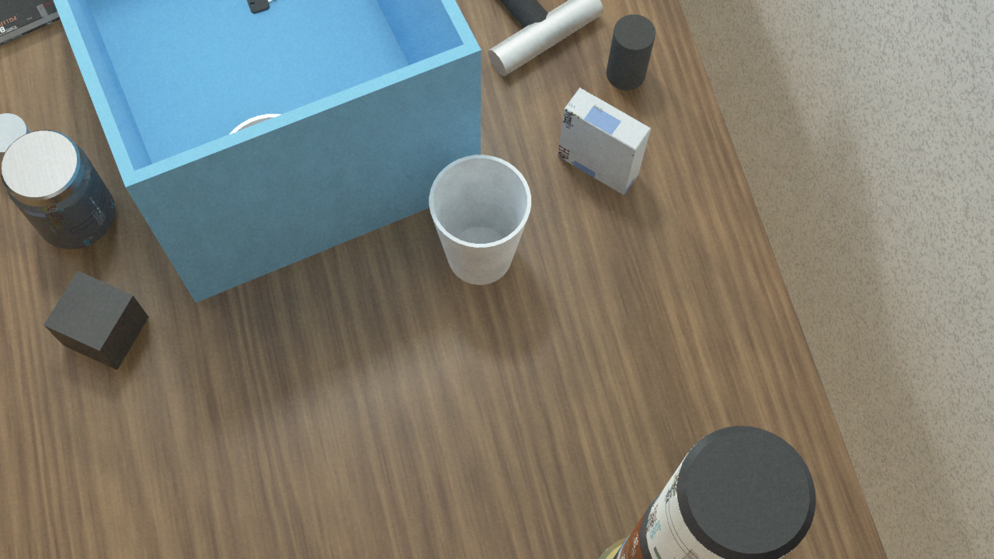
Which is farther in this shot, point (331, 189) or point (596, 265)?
point (596, 265)

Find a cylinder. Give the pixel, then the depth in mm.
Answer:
(630, 52), 1048 mm

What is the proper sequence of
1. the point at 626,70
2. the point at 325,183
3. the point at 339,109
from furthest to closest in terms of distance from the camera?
the point at 626,70, the point at 325,183, the point at 339,109

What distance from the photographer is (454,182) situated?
97.7 centimetres

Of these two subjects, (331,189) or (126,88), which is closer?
(331,189)

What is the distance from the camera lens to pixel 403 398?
0.999m

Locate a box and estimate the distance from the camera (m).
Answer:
(603, 140), 1.009 m

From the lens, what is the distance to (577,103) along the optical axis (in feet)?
3.293

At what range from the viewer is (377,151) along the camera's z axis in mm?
931

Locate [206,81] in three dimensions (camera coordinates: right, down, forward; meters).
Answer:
(-0.259, -0.177, 1.100)

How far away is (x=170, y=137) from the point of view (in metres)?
1.079

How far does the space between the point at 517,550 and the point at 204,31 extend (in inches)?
21.38

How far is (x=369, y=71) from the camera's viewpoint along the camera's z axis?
110.6 centimetres

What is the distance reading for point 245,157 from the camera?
855 mm

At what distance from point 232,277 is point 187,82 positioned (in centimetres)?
20.2

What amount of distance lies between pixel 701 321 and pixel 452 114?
0.907ft

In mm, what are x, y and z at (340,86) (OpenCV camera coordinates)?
(-140, -172, 1100)

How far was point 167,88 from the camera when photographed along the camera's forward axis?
109.7cm

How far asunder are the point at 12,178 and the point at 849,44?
74.7cm
